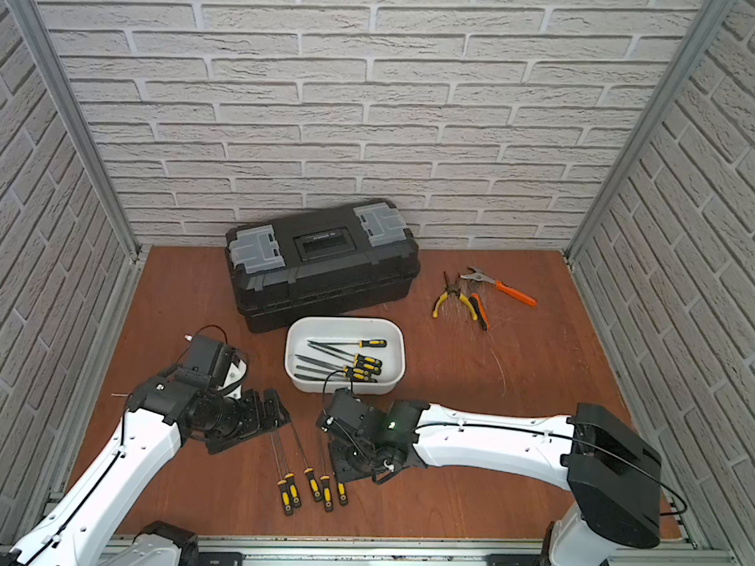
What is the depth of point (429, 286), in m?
1.153
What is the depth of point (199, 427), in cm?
58.7
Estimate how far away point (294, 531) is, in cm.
80.5
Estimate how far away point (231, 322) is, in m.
1.085
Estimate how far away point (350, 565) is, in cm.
78.7
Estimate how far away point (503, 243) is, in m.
1.265
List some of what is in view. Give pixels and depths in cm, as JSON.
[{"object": "orange handled pliers", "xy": [474, 276], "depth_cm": 116.8}, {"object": "yellow handled pliers", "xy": [454, 288], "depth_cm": 114.7}, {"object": "black plastic toolbox", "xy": [326, 262], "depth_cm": 97.0}]
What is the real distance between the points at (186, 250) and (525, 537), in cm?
100.3
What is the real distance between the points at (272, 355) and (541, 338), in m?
0.610
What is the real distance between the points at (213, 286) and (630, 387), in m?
0.996
